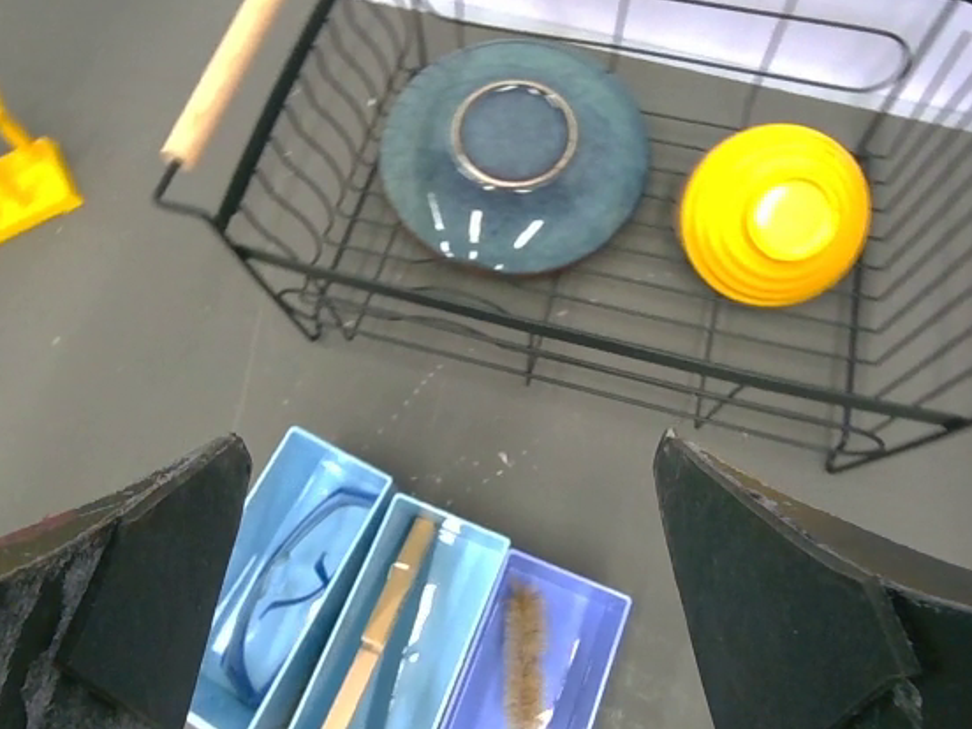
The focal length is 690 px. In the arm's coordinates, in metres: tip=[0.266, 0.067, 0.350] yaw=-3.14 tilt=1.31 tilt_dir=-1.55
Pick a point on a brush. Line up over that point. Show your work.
Brush: pixel (525, 629)
Where the gripper would land: (482, 587)
Offset right in the picture ≈ 0.025 m
Offset up in the picture ≈ -0.020 m
Picture right, in the arm's axes = (cos(yaw), sin(yaw)) = (cos(-3.14), sin(-3.14)) = (-1.000, -0.002)
Picture up, in the arm's axes = (-sin(yaw), cos(yaw)) = (0.002, -1.000)
Move = offset right × picture right + offset up × picture up = 0.025 × (-1.000, -0.002) + (-0.020) × (0.002, -1.000) = (-0.025, 0.020) m
Target = tip + move = (0.266, 0.067) + (-0.025, 0.020) = (0.241, 0.087) m
Distance to move = √((-0.025)² + 0.020²) = 0.032 m
Lined up before moving (within 0.02 m)? 0.032 ≥ 0.02, so no
